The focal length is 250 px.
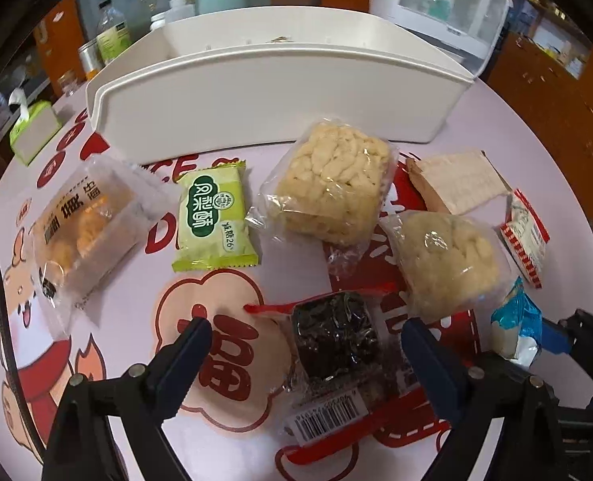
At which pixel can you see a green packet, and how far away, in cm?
(214,218), 13.5 cm

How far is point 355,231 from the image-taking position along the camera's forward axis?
128 millimetres

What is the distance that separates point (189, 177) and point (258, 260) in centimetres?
7.2

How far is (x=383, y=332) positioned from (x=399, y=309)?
0.058 feet

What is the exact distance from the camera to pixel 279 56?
0.381ft

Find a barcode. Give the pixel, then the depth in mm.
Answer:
(327, 418), 101 mm

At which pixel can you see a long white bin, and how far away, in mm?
(266, 102), 148 mm

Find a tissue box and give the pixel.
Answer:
(34, 134)

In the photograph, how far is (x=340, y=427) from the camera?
98 millimetres

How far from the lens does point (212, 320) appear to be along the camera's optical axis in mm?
124

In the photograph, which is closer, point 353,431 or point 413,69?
point 353,431

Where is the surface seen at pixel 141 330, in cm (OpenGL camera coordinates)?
(-9.2, -5.2, -11.7)

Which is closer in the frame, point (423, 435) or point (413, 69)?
point (423, 435)

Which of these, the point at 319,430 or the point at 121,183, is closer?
the point at 319,430

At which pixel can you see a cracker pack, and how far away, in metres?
[457, 182], 0.166 metres

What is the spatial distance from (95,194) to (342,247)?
0.513ft

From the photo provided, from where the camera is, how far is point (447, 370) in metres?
0.062

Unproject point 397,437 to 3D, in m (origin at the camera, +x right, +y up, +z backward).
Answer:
(0.055, -0.108, -0.094)

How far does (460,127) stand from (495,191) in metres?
0.122

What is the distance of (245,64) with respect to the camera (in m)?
0.117

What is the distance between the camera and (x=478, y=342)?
12.0 centimetres

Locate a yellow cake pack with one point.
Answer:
(86, 230)

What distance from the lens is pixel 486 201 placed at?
172mm
